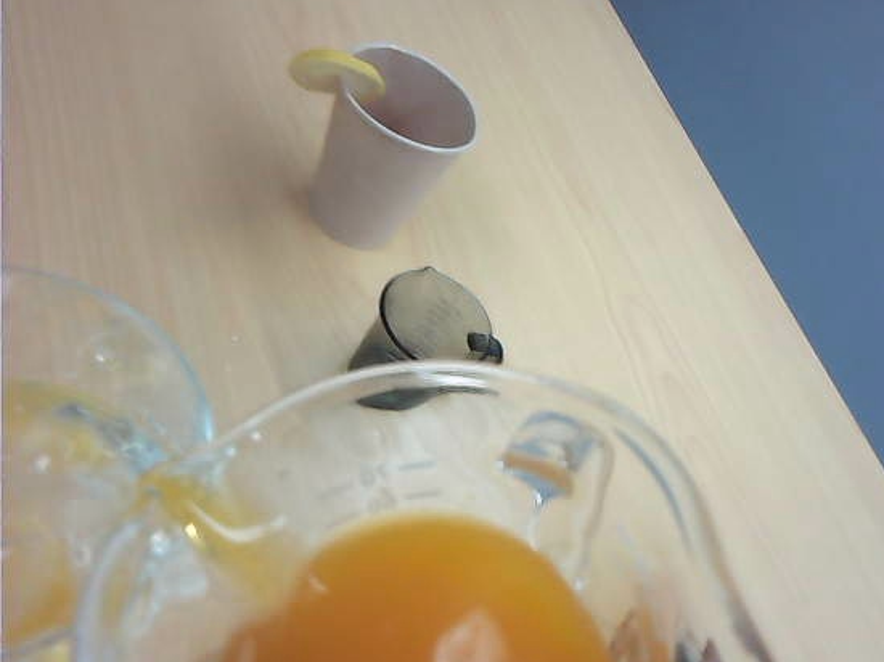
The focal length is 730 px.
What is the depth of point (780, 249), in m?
0.654
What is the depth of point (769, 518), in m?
0.495
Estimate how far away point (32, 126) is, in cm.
36.3
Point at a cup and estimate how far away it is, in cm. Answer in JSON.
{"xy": [391, 145], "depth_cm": 35.8}
